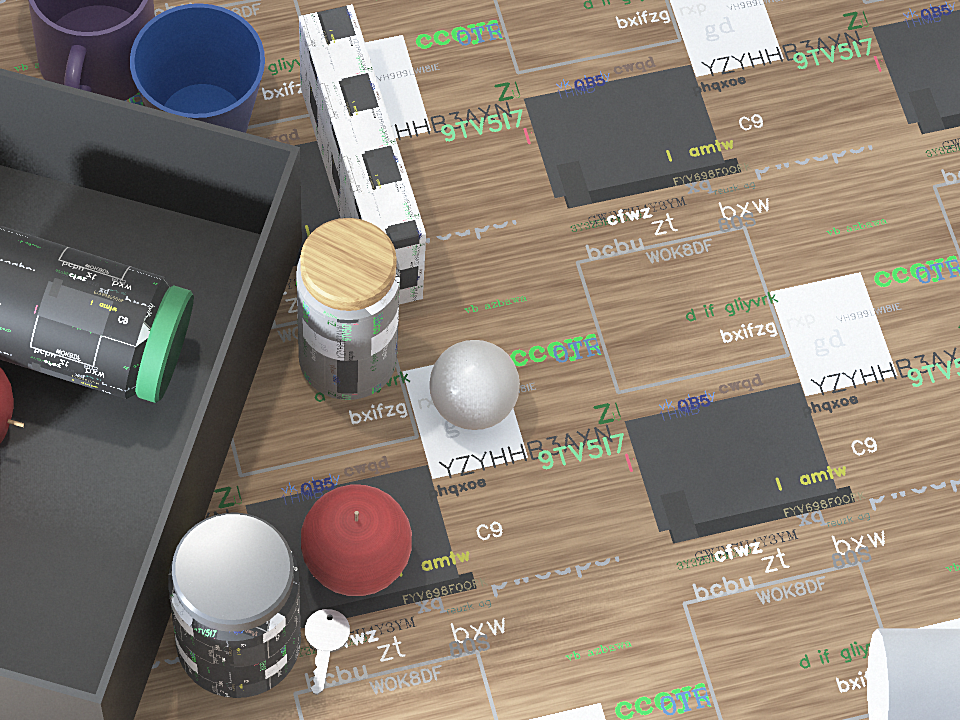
Depth of the box at (x=359, y=138) from the viewer?
Answer: roughly 1.93 m
What depth does the camera see the jar at (x=348, y=308) at?
Answer: roughly 1.84 m
How much distance lies between the jar at (x=348, y=308) and the key at (x=325, y=641), point to point?
Answer: roughly 0.21 m
